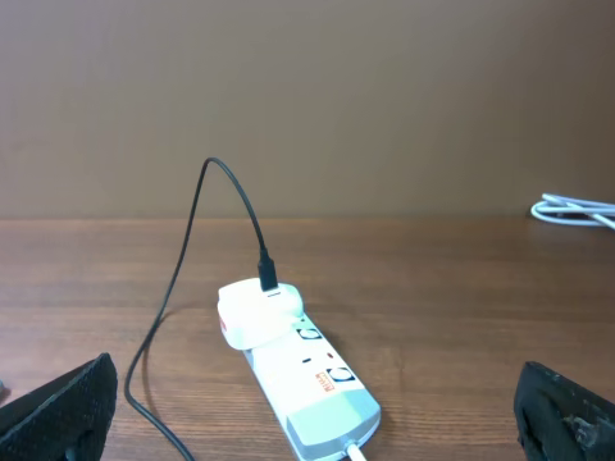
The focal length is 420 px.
Give the 3D distance separating point 40,44 and point 508,219. Roughly is fine. around 700mm
Not the pixel distance, the real one: how far is point 55,42 from point 58,281? Roughly is fine. around 320mm
Tell me how far into the scene point 55,42 sits, measured from the camera. Roughly is fine. around 557mm
